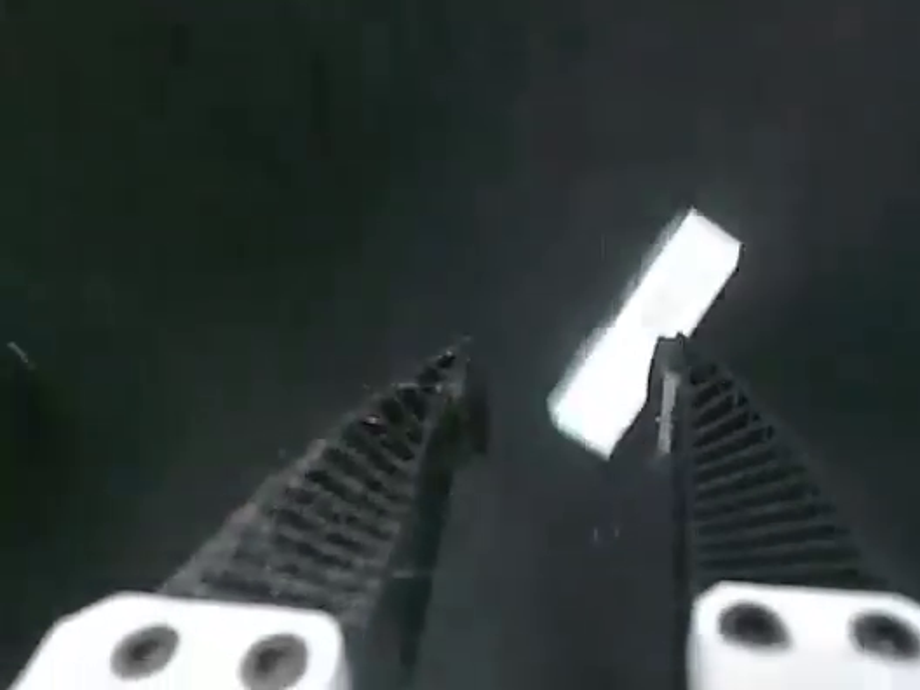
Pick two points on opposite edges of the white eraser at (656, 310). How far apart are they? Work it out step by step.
True span ≈ 6.6 cm
Opposite edges: (570, 438), (716, 224)
Span in the image = √((716 - 570)² + (438 - 224)²) = 259 px
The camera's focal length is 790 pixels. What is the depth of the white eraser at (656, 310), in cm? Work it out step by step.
Depth = focal length × true span / span in the image = 790 × 6.6 / 259 = 20.1 cm
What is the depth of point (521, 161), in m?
0.199
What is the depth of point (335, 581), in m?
0.086
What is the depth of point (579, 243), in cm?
20.1
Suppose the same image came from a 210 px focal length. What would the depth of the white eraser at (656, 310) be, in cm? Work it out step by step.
Depth = focal length × true span / span in the image = 210 × 6.6 / 259 = 5.4 cm
